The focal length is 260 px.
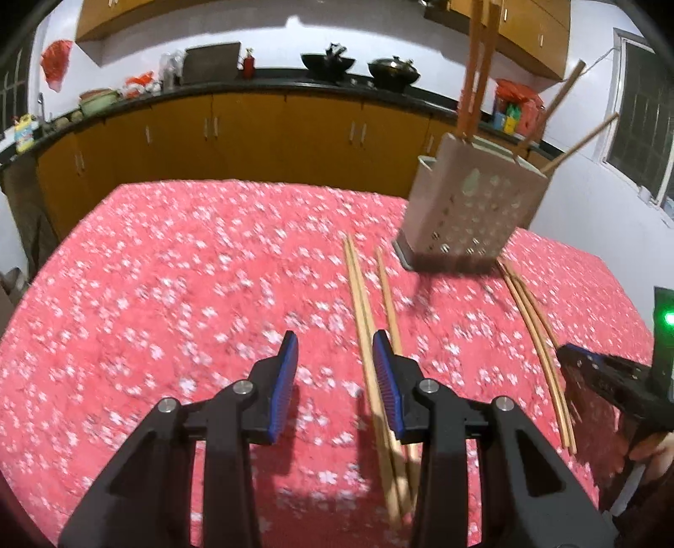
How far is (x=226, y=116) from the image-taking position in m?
1.057

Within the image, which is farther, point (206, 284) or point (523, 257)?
point (523, 257)

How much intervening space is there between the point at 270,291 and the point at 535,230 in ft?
7.368

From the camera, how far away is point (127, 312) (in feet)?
0.558

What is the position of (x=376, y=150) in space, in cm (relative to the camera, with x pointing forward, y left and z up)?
(127.6, -21.9, 67.4)

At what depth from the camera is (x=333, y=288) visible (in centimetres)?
23.4

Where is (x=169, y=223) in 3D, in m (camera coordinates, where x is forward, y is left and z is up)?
(0.270, 0.207, 0.064)

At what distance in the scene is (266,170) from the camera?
4.271 feet

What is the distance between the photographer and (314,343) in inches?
7.42

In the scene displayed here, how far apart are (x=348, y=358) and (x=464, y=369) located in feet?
0.325

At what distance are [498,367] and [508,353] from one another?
0.081 ft

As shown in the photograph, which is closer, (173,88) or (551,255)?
(551,255)

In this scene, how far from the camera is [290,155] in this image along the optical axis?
1260 mm

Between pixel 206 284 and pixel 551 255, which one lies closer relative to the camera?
pixel 206 284

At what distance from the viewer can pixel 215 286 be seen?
0.695ft

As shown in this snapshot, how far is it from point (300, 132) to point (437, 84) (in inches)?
47.24

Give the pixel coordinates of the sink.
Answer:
(41, 107)

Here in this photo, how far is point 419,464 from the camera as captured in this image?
126mm
